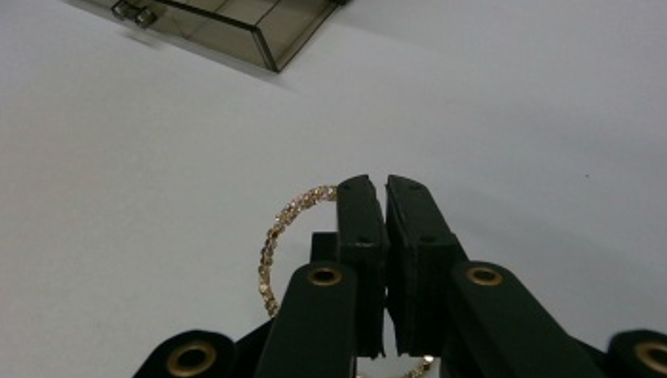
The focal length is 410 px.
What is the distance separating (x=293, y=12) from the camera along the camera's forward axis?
223 mm

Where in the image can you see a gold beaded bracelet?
(272, 247)

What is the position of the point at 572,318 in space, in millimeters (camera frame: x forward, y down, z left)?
(136, 43, -80)

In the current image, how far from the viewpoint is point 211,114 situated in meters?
0.222

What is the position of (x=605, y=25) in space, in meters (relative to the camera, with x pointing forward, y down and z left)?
(0.203, -0.083, -0.137)

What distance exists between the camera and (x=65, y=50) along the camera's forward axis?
0.937 ft

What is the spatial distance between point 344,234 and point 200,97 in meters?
0.180

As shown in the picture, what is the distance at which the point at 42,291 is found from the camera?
0.596 ft

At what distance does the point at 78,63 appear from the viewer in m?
0.273

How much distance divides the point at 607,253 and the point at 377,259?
11.2 centimetres

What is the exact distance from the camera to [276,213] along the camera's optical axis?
0.591ft

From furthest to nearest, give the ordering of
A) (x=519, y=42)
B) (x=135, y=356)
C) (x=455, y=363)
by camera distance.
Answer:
(x=519, y=42) > (x=135, y=356) > (x=455, y=363)

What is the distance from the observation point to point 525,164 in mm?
170

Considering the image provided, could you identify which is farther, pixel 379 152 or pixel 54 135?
pixel 54 135

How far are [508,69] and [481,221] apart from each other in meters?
0.086

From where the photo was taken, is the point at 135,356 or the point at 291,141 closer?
the point at 135,356

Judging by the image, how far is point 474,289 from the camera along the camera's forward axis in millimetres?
66

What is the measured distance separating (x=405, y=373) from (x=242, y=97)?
161 millimetres
